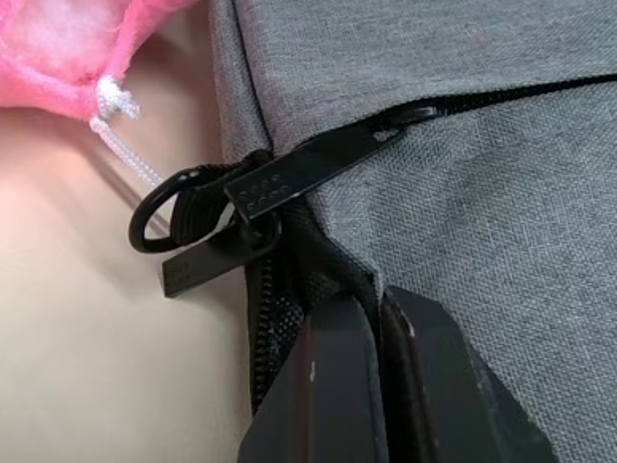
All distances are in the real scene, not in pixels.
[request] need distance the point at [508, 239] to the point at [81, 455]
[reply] approx. 8.0 cm
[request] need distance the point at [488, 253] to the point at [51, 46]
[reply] approx. 9.4 cm
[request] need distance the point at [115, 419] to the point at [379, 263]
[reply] approx. 5.5 cm
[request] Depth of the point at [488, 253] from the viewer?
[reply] approx. 9.9 cm
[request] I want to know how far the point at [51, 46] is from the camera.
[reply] approx. 12.6 cm
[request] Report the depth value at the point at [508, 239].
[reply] approx. 10.0 cm
